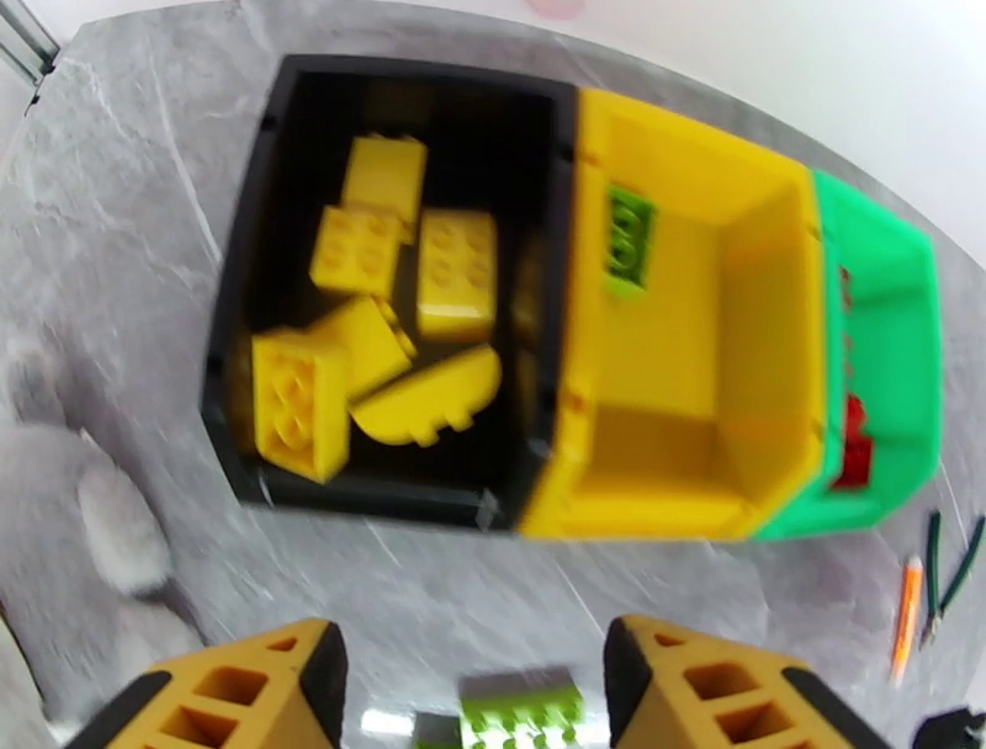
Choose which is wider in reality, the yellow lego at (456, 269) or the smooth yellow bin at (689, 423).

the smooth yellow bin

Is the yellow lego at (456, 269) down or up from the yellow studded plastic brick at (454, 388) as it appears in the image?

up

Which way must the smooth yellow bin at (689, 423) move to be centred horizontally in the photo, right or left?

left

